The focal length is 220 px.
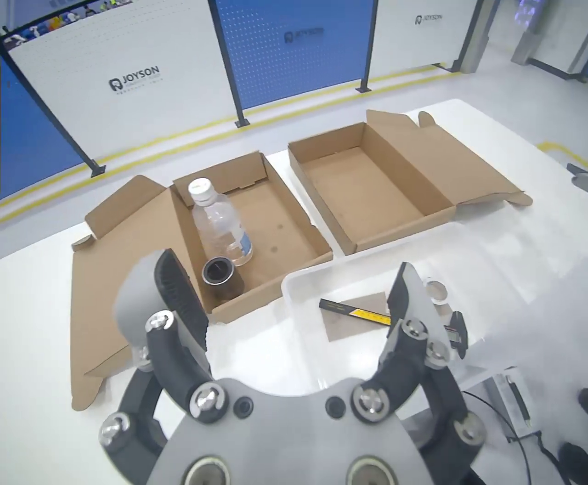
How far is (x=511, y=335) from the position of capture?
283mm

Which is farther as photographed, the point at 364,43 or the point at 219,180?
the point at 364,43

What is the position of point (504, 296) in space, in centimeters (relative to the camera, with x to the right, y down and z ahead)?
(29.7, 6.0, 28.6)

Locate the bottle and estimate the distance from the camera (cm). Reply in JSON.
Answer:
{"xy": [221, 225], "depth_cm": 32.5}

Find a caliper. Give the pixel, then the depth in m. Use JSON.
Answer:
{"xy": [458, 335], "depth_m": 0.325}

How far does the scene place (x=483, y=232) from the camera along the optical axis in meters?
0.431

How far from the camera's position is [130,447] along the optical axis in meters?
0.060

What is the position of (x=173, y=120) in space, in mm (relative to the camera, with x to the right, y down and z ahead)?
(-1115, -1262, 2035)

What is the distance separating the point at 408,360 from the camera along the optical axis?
0.074 metres

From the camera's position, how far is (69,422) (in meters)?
0.306

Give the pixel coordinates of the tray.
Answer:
(294, 298)

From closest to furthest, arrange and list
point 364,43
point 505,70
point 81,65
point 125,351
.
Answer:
point 125,351 → point 81,65 → point 364,43 → point 505,70

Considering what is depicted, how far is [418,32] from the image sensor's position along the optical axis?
2.187 metres

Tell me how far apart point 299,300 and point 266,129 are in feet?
7.302

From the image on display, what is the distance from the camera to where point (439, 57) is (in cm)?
251.1

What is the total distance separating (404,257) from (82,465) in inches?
23.87

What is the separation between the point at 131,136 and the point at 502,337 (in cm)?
276.3

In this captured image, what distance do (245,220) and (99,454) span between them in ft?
1.499

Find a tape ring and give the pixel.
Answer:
[436,291]

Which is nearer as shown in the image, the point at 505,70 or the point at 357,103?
the point at 357,103

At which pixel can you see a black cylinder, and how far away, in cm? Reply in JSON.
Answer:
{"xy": [221, 278], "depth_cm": 37.3}

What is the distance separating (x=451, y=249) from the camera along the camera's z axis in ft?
1.177
